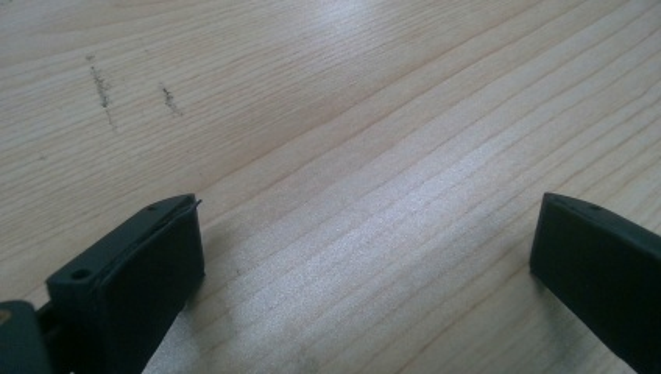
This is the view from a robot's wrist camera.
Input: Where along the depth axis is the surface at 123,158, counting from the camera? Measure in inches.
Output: Approximately 4 in
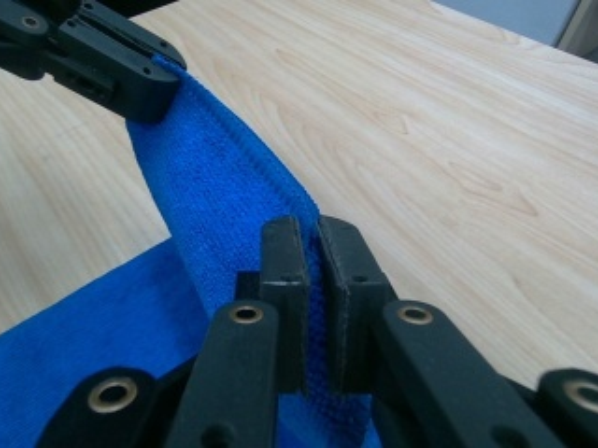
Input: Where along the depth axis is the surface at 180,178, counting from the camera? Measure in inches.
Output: Approximately 6 in
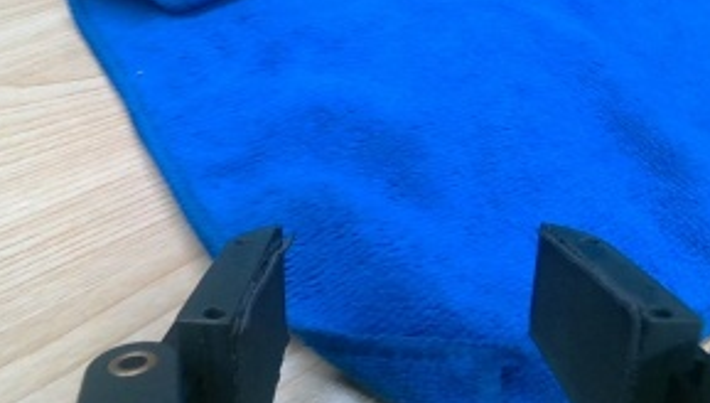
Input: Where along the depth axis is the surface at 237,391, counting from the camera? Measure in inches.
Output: Approximately 3 in
